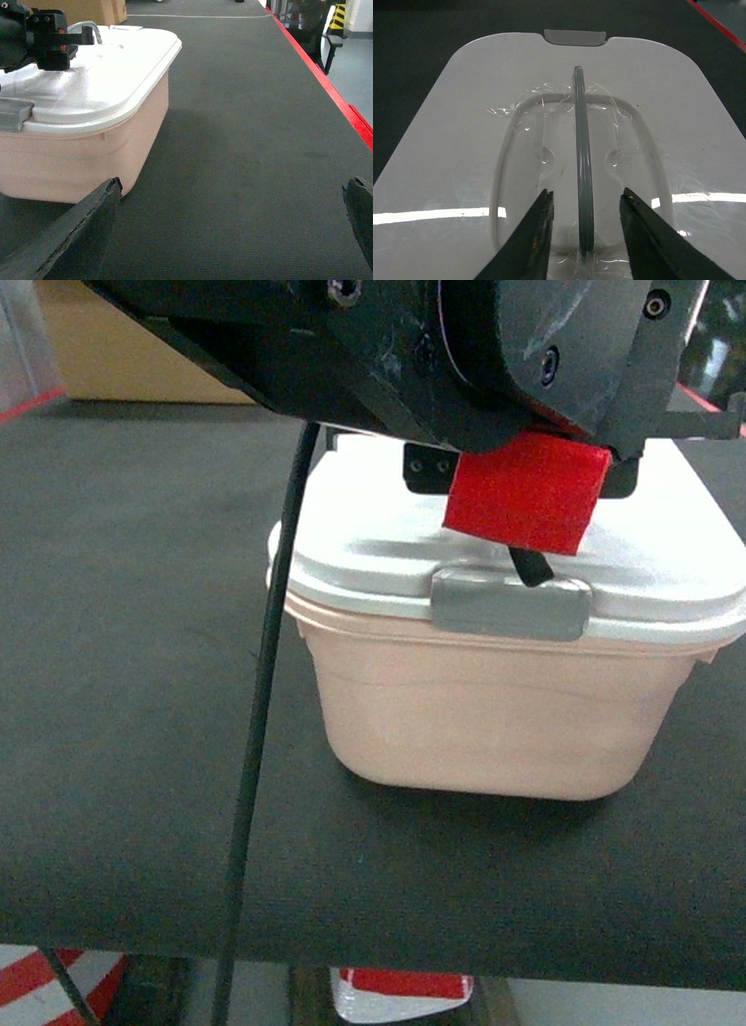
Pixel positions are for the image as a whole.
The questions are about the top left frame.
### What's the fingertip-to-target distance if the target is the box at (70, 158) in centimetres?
25.9cm

